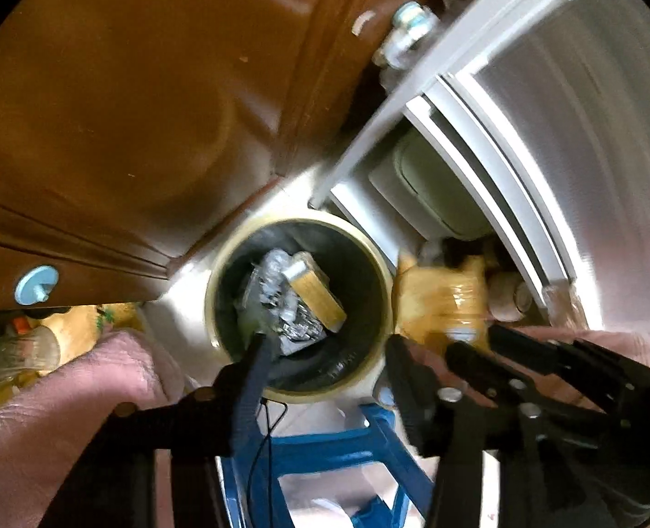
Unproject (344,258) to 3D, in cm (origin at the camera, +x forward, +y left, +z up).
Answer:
(42.8, -3.0, 0.9)

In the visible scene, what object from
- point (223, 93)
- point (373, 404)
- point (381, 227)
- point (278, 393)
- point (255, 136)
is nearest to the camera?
point (223, 93)

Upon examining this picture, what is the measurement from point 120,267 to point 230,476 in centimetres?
38.2

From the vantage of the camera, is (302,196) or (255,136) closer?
(255,136)

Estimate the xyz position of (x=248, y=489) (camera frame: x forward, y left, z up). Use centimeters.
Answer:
(30.6, 11.3, -32.6)

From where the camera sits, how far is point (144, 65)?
83 millimetres

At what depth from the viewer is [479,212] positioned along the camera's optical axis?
337 millimetres

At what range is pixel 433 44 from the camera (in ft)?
0.570

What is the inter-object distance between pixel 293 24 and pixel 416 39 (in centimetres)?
13.5

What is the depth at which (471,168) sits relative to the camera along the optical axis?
225 mm

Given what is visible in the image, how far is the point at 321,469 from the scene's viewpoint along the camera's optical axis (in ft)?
1.247

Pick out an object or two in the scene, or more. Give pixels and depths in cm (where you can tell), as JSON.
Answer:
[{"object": "wrapper", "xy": [442, 297]}, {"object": "round trash bin", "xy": [383, 268], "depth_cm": 35.9}, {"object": "yellow box", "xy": [319, 297], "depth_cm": 45.4}, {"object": "blue plastic stool", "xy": [336, 459], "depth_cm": 39.8}]

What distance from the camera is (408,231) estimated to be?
1.696ft

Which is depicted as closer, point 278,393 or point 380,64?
point 380,64

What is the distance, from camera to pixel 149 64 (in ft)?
0.280

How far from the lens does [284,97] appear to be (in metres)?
0.220

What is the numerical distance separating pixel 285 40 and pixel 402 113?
0.153m

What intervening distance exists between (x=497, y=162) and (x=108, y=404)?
1.380 ft
